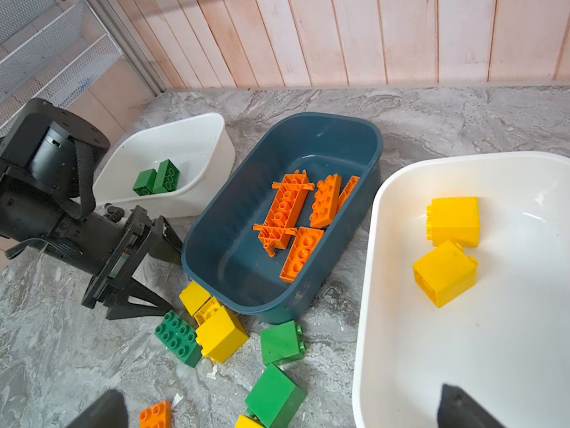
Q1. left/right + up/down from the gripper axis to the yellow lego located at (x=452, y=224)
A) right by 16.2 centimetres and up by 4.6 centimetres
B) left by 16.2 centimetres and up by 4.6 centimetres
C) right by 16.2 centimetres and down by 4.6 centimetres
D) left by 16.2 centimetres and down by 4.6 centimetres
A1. C

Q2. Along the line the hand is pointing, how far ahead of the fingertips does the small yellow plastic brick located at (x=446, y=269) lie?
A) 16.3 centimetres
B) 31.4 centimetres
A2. A

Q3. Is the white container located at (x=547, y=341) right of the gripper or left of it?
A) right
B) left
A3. A

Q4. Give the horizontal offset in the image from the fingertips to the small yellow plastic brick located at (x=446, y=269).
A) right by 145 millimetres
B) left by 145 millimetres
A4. A

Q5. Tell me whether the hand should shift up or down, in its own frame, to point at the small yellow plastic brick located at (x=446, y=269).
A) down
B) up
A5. A

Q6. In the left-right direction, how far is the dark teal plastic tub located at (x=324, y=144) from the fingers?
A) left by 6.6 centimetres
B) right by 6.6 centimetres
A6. B

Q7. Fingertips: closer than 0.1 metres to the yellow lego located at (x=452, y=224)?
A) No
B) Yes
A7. A

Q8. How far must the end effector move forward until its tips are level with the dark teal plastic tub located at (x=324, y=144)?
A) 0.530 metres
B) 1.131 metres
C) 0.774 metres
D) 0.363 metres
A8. D

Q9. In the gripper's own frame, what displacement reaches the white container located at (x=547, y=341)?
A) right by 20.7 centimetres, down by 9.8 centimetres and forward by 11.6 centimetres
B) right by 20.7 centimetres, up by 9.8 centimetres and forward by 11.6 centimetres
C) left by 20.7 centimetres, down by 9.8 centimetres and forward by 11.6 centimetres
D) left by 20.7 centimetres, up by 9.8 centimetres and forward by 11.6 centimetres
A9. A

